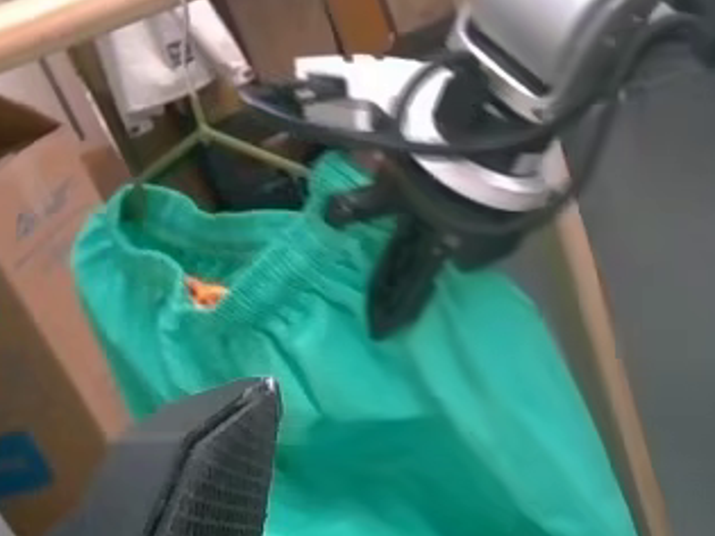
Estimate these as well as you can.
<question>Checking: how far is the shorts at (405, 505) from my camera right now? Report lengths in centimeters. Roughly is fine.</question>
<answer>44</answer>
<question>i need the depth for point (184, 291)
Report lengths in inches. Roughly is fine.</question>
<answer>17</answer>
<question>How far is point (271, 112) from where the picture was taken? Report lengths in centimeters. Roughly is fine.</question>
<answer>36</answer>
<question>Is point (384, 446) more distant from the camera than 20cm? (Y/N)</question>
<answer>Y</answer>
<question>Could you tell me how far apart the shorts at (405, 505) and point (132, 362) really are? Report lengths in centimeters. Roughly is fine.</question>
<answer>15</answer>
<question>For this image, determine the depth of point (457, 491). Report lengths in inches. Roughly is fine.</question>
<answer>17</answer>
